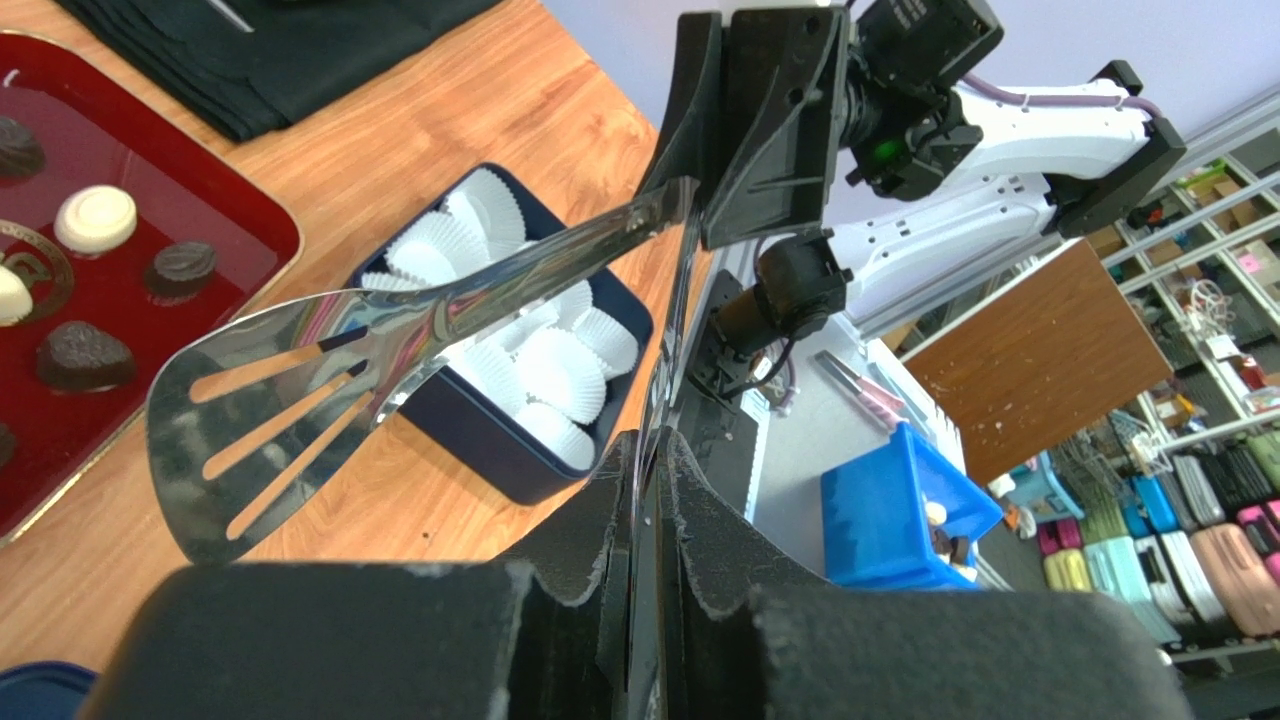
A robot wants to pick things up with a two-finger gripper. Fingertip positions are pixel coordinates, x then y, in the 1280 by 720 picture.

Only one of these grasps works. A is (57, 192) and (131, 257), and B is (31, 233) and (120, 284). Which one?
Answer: A

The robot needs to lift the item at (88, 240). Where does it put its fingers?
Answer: [[60, 194], [134, 251]]

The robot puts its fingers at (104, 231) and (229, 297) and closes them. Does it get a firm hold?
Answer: No

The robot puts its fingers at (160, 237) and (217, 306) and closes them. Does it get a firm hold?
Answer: Yes

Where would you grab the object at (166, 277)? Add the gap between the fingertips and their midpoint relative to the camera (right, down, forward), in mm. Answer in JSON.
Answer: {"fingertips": [[144, 244], [218, 303]], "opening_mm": 44, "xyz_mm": [-246, -48, 339]}

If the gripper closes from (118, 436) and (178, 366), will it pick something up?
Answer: No

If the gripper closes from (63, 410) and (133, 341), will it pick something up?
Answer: Yes

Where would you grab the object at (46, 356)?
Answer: [[40, 403], [118, 331]]

